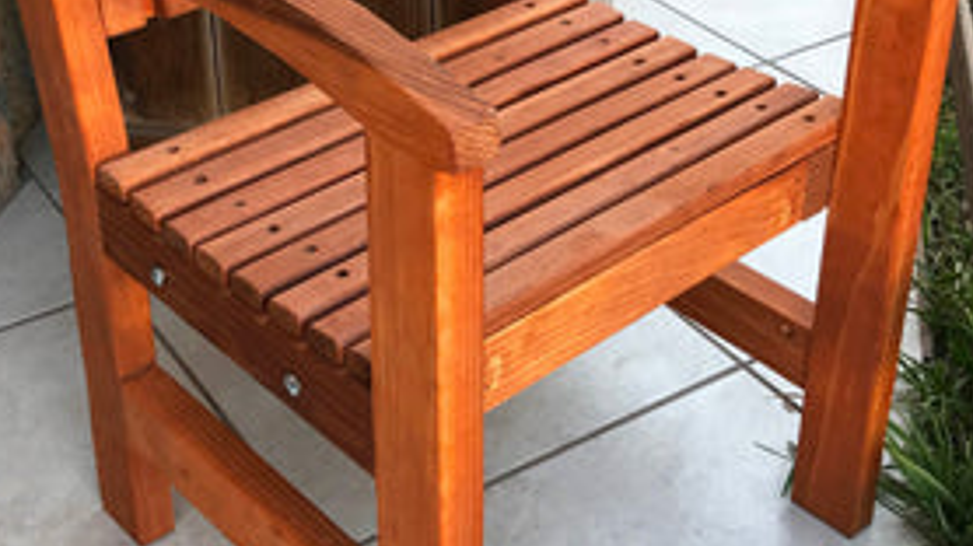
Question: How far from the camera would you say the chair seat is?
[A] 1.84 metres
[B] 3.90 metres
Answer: A

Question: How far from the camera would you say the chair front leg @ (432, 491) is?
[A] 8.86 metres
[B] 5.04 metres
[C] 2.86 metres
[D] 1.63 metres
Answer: D

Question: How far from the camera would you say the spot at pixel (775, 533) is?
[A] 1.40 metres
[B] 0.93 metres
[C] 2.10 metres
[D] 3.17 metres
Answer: C

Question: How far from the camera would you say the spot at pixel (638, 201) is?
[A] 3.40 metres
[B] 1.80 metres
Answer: B

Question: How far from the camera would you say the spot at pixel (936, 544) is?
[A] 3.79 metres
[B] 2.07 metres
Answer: B

